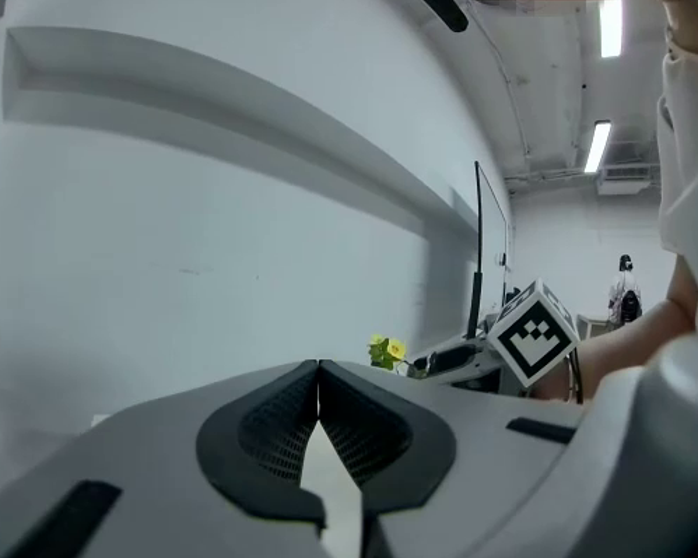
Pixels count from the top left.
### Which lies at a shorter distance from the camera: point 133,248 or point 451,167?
point 133,248

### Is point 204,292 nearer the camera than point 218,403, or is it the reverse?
point 218,403

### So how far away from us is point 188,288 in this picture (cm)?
around 40.4 centimetres

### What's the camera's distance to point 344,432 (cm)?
around 9.2 centimetres

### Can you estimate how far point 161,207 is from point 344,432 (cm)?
around 52.7 centimetres

